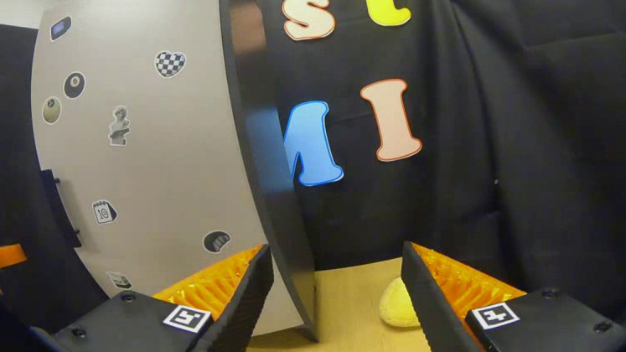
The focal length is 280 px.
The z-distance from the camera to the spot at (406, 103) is 0.856 metres.
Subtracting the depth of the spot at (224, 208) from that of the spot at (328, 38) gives 0.437 metres.
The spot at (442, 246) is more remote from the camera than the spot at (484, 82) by 0.258 metres.
